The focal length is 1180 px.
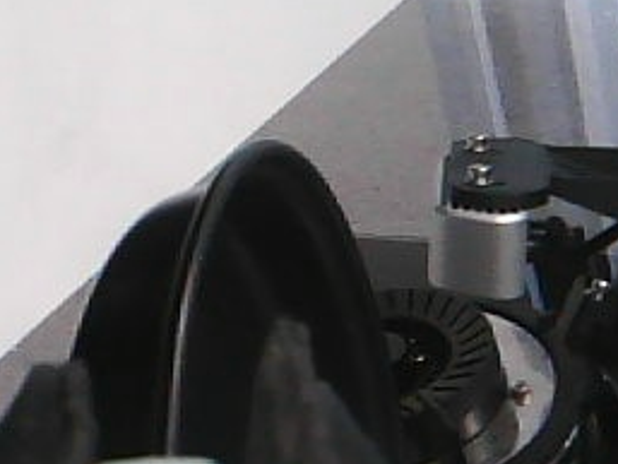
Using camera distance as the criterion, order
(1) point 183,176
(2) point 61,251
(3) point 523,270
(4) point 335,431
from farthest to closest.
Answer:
(1) point 183,176 → (2) point 61,251 → (3) point 523,270 → (4) point 335,431

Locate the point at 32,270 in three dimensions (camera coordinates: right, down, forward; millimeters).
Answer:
(-172, 24, 723)

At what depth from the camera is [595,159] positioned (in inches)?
13.17

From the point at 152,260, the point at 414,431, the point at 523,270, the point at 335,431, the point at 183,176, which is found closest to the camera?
the point at 335,431

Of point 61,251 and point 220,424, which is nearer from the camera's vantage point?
point 220,424

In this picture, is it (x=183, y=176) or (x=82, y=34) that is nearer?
(x=82, y=34)

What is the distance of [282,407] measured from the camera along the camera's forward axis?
0.362 feet

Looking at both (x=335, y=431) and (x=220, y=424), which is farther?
(x=220, y=424)

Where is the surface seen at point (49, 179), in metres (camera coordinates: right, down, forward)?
(-0.163, -0.033, 0.730)

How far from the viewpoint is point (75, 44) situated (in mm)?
744

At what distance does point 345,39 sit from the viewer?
1.01m

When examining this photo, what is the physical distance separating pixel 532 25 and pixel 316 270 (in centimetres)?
80.0

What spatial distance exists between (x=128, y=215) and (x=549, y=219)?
50.8 centimetres

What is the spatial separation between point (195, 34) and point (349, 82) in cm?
21.3

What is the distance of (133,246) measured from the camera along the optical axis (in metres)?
0.18

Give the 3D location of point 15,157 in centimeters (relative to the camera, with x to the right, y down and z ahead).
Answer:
(-17.9, -4.5, 70.6)

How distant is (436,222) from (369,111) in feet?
2.08

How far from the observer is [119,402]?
0.15 m

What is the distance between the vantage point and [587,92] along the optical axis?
2.867 ft

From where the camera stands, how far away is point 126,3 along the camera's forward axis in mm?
780

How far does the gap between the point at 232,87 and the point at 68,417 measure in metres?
0.79

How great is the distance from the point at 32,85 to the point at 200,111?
16.7cm

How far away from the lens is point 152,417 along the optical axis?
0.501 feet
